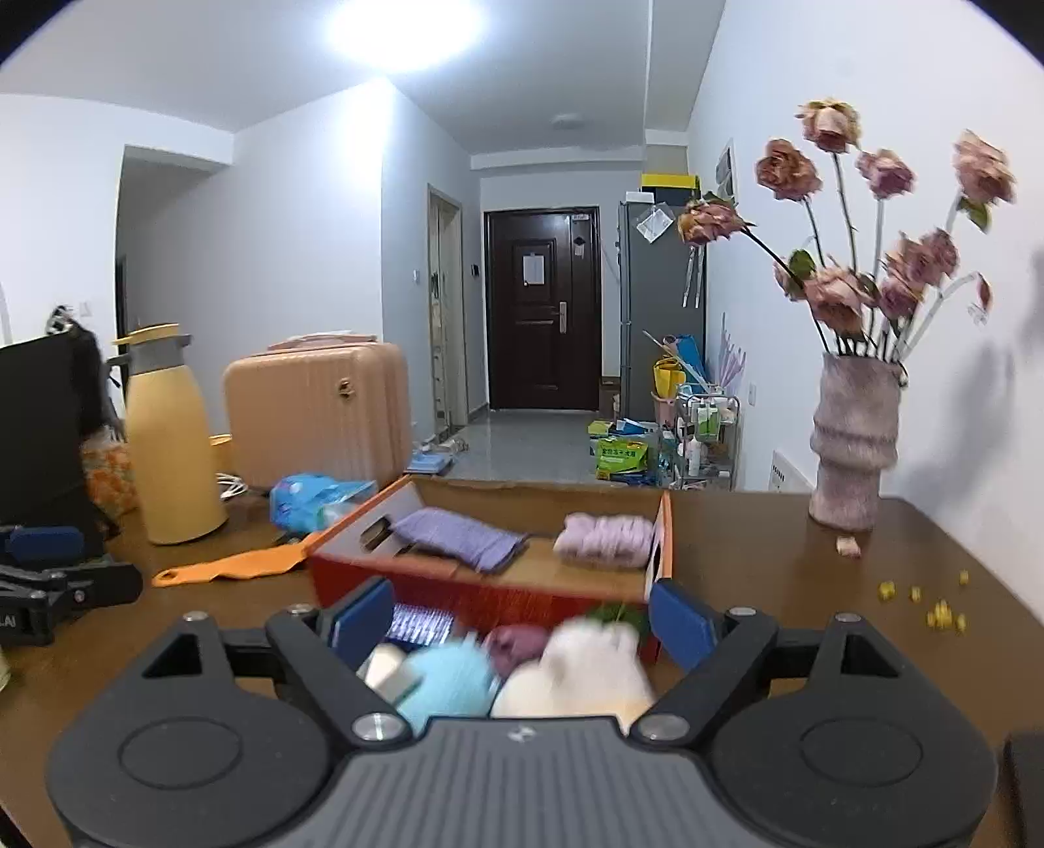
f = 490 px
What is the length of the purple cloth at pixel column 480, row 546 at its widest or tallest, whichever is longer? Probably 14.2 cm.
How distant is the bag at pixel column 317, row 404 from the purple cloth at pixel column 480, row 546? It's about 34.6 cm.
